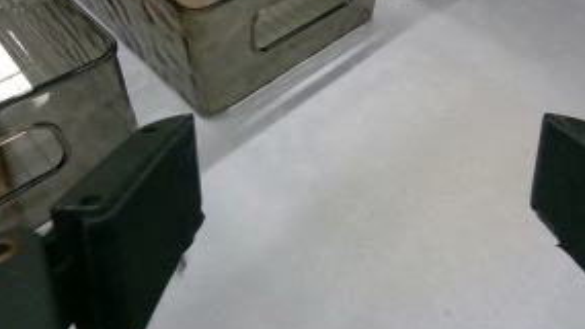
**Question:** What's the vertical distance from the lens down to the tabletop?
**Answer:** It's 203 mm up.

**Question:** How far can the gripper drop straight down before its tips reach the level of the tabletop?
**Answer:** The drop is 114 mm.

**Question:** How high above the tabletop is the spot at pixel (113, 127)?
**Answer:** It's 37 mm up.

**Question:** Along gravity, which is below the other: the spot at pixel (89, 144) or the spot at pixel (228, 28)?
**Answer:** The spot at pixel (89, 144) is lower.

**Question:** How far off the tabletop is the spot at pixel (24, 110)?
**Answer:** Its height is 70 mm.

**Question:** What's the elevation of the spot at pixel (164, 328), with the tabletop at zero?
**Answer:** It's 0 mm up.

